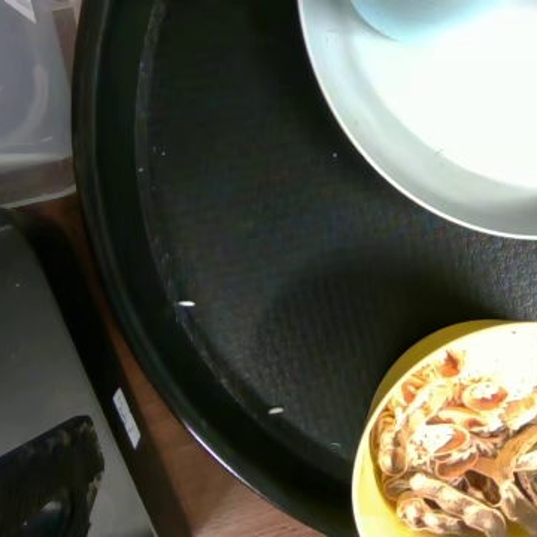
The black tray at [246, 221], relative to the gripper: left side or right side?
left
